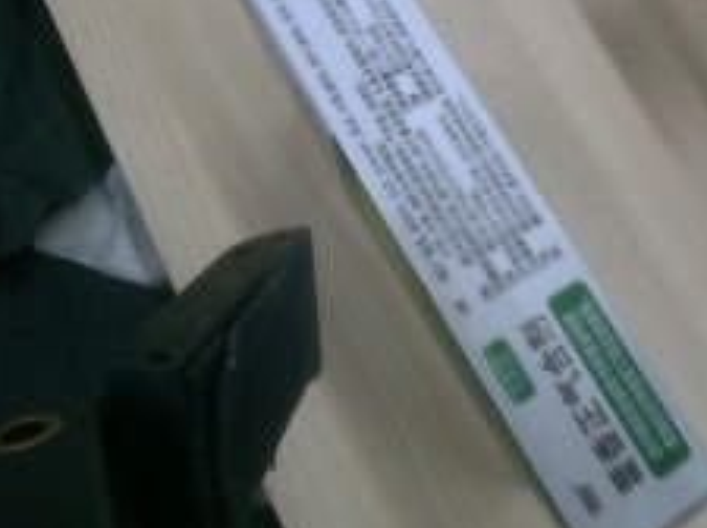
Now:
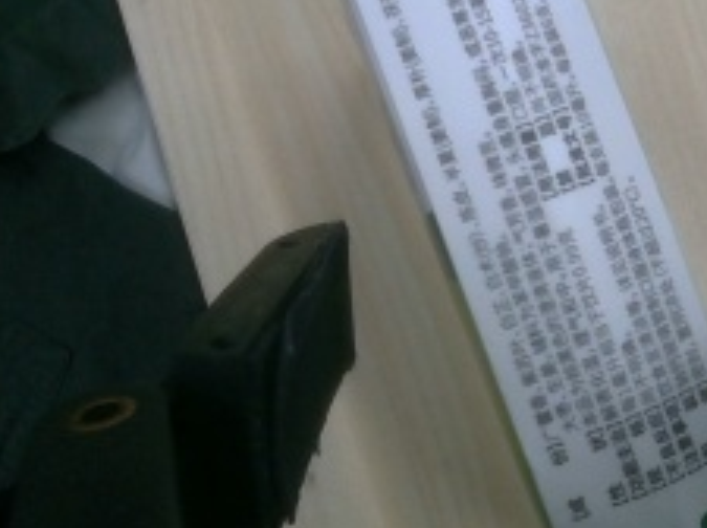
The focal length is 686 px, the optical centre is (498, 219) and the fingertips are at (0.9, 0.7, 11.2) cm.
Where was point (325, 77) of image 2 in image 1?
[262, 130]
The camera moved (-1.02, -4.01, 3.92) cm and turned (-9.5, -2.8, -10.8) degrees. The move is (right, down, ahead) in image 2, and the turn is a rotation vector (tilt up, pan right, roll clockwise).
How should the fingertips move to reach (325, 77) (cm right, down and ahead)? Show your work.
Match in image 1: (262, 130)
Lens distortion: small
With the camera's turn undone = (262, 130) rotated by (9.5, 2.8, 10.8) degrees = (322, -28)
Parallax in y = -28 - 77 = -105 px
Pixels from centre = -28 - 219 = -247 px
Depth = (focal length · move down - pixels from centre · move ahead) / parallax = (686 · (-4.01) - (-247) · 3.92) / (-105) = (-2750.86 - (-968.24)) / (-105) = -1782.62 / (-105) = 17.0 cm
Right of the camera = (x - centre x) · depth / focal length = (325 - 498) · 17.0 / 686 = -4.3 cm
Down from the camera = (y - centre y) · depth / focal length = (77 - 219) · 17.0 / 686 = -3.5 cm
From the fingertips = (right, down, depth) - fingertips = (-4.3, -3.5, 17.0) - (0.9, 0.7, 11.2) = (-5.2, -4.2, 5.8) cm
Would the fingertips close on that exact spot? no
